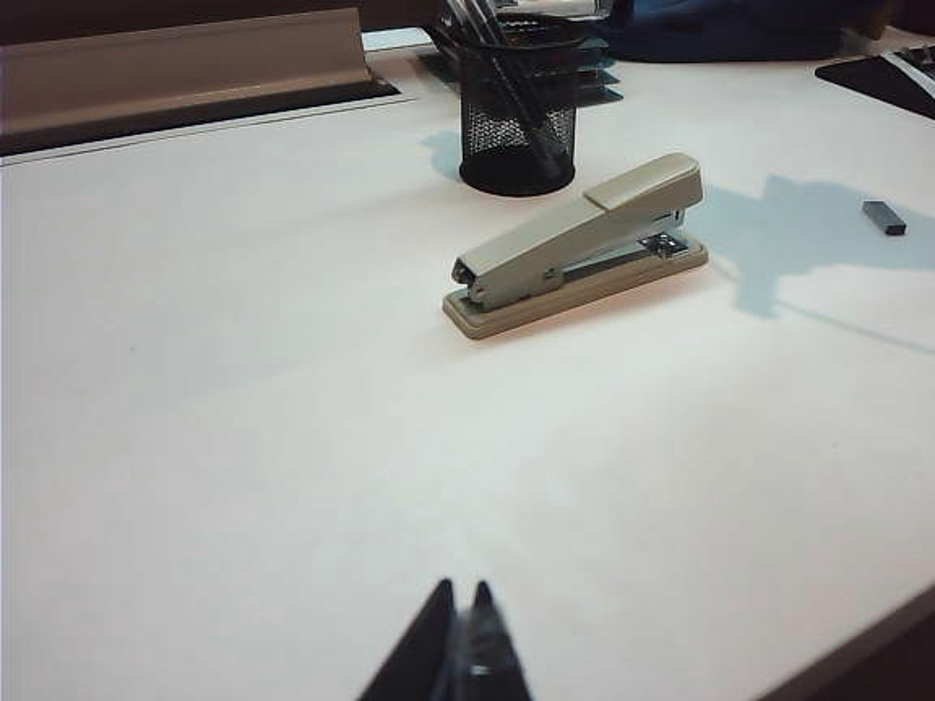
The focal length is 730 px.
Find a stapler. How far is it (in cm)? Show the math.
Location: (577, 239)
Endpoints: (560, 205), (592, 300)
Span in pixels = √((592 − 560)² + (300 − 205)²) = 100 px
True span ≈ 5.4 cm
Distance from the camera = focal length × true span / span in pixels = 730 × 5.4 / 100 = 39.4 cm
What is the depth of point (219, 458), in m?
0.299
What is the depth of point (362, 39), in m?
0.747
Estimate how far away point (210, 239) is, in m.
0.446
